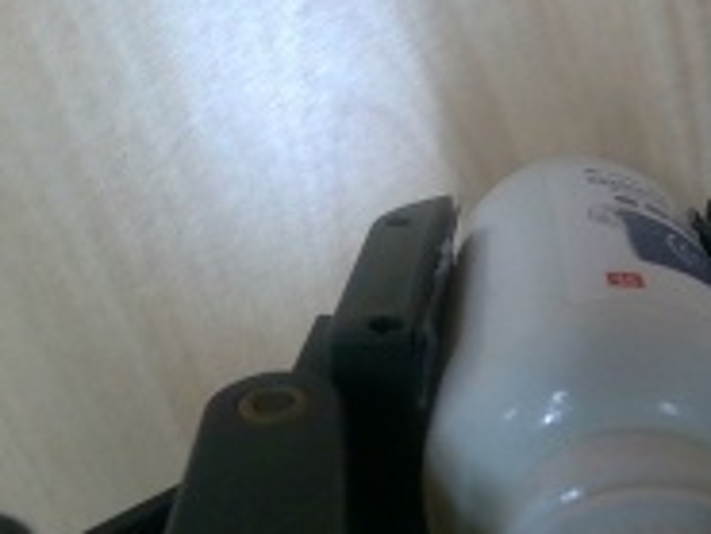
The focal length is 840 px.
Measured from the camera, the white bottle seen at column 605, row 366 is 6.4 centimetres away.
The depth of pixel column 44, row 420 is 15.3 centimetres.
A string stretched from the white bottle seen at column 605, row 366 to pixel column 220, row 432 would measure 3.1 centimetres.
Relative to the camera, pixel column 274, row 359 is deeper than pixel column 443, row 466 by 7.0 centimetres.
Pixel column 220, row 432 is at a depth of 7.1 centimetres.
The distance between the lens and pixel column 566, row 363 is 6.5 centimetres.
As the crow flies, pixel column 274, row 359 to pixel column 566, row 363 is 8.0 centimetres.
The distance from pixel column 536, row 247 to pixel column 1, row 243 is 9.4 centimetres.
